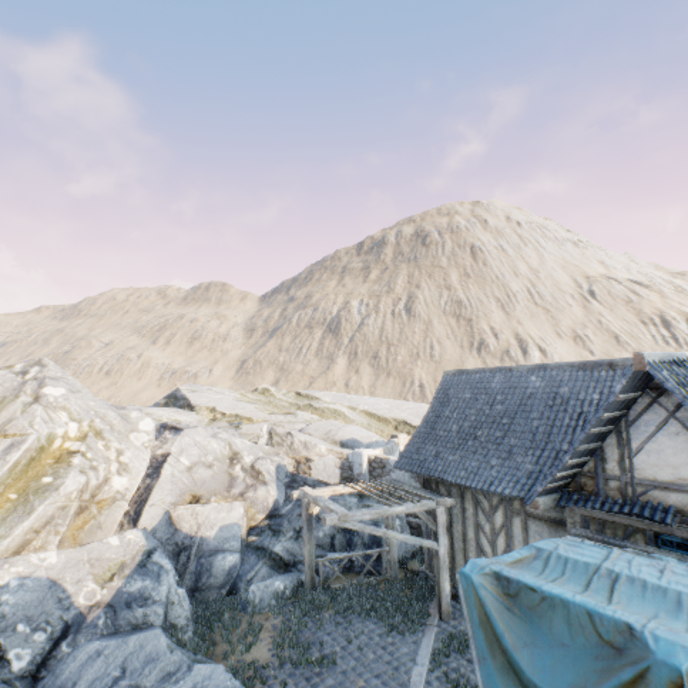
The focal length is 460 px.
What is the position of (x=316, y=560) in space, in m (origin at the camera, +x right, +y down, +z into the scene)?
(-0.83, 6.44, 13.51)

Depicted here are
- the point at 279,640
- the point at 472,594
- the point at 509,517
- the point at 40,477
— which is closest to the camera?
the point at 472,594

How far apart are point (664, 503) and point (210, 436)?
15.2 m

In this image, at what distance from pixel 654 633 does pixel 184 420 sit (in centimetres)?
2405

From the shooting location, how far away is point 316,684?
30.9ft

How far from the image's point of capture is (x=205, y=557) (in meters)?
14.3

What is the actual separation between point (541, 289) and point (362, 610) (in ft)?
251

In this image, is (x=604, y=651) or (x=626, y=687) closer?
(x=626, y=687)

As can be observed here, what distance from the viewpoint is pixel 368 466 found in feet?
65.2

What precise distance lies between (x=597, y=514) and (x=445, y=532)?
13.1ft

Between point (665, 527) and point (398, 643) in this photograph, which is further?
point (398, 643)

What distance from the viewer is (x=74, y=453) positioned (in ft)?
46.8

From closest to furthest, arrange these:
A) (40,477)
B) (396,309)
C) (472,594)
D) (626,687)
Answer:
(626,687)
(472,594)
(40,477)
(396,309)

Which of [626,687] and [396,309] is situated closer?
[626,687]

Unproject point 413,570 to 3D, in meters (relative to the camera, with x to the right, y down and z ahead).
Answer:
(2.20, 7.24, 14.67)

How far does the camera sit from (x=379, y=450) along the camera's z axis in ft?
72.1

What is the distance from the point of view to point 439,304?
259ft

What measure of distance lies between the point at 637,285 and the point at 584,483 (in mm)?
84861

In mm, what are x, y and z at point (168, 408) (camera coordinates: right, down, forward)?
(-11116, 4091, 28365)

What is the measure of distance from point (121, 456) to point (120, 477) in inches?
30.0

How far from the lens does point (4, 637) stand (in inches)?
377

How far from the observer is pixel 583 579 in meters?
7.16

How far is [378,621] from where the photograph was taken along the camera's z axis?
38.9 feet
